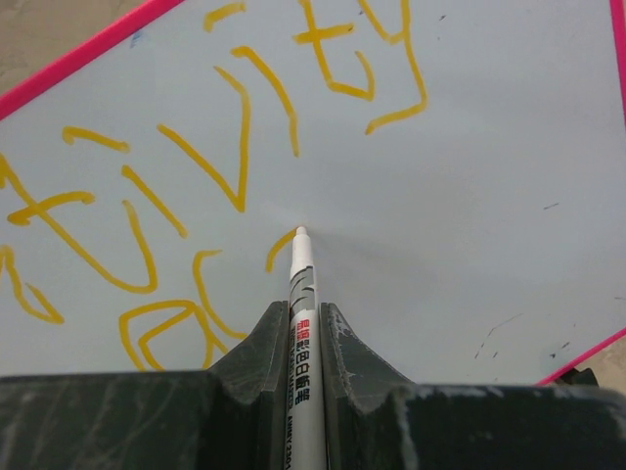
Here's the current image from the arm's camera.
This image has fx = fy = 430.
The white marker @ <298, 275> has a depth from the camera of 5.8 in.
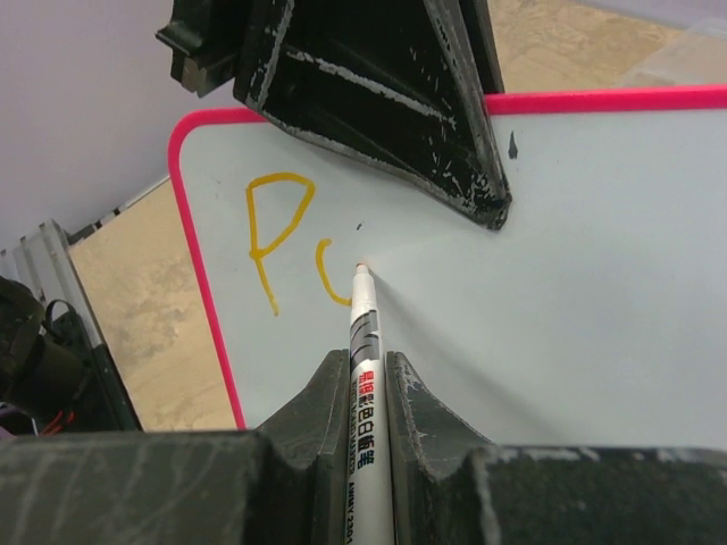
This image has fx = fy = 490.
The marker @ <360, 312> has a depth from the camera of 5.8 in.
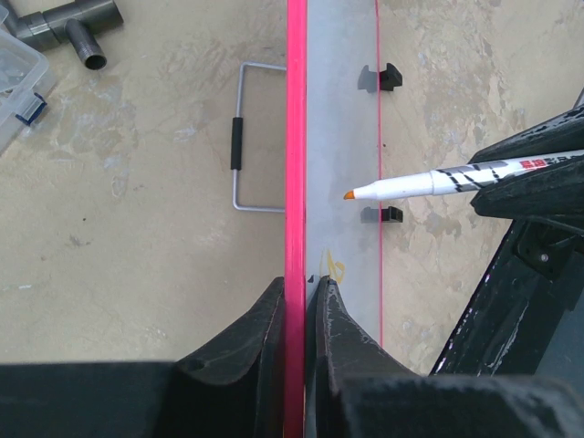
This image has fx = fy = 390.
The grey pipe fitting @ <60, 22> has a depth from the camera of 14.1 in.
